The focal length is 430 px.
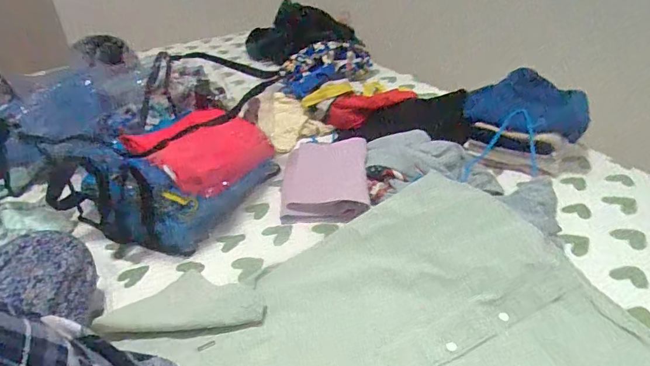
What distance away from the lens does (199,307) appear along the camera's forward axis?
0.577 meters

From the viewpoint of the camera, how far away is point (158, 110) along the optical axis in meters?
0.907

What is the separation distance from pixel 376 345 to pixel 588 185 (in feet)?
1.743

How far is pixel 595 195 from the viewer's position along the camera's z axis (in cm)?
76.2

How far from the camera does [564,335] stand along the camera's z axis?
52.7 centimetres

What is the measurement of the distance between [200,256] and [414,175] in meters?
0.391

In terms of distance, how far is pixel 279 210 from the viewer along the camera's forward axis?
0.761m

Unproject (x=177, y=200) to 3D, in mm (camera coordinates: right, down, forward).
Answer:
(-233, 27, 673)

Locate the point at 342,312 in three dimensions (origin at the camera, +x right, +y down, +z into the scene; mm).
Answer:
(23, 172, 569)

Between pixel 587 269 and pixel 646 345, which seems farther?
pixel 587 269

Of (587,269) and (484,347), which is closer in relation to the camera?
(484,347)

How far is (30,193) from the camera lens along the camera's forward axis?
82.8 cm

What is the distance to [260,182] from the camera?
83.6 cm

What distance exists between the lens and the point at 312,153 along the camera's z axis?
2.933 ft

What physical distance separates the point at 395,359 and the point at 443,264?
0.519 ft

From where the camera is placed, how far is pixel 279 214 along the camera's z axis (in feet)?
2.477

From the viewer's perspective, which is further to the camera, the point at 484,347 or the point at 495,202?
the point at 495,202

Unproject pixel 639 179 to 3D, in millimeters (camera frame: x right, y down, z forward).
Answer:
(591, -6, 801)

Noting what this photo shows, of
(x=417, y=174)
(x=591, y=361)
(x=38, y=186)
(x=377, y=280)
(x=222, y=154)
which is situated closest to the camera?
(x=591, y=361)

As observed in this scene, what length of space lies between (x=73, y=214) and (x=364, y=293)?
1.747 feet

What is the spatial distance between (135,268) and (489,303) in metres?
0.525

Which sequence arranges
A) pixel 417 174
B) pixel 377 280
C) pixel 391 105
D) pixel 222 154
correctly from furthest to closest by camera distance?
pixel 391 105 → pixel 417 174 → pixel 222 154 → pixel 377 280

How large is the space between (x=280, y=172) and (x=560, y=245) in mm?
517
